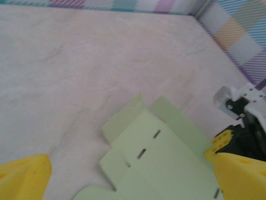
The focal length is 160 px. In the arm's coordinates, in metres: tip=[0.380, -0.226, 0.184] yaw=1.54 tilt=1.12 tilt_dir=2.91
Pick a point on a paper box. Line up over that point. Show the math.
Paper box: at (162, 158)
Spot straight below the gripper: (83, 194)
Offset right in the picture ≈ 0.126 m
Offset up in the picture ≈ 0.060 m
Picture right, in the arm's axes = (cos(yaw), sin(yaw)) = (cos(1.54), sin(1.54)) = (0.031, 1.000)
Picture up, in the arm's axes = (-sin(yaw), cos(yaw)) = (-1.000, 0.031)
Move = offset right × picture right + offset up × picture up = 0.126 × (0.031, 1.000) + 0.060 × (-1.000, 0.031) = (-0.056, 0.128) m
Goal = tip + move = (0.380, -0.226) + (-0.056, 0.128) = (0.324, -0.098) m
Length of the move = √((-0.056)² + 0.128²) = 0.140 m
Already lined up (within 0.02 m)? 0.140 ≥ 0.02, so no
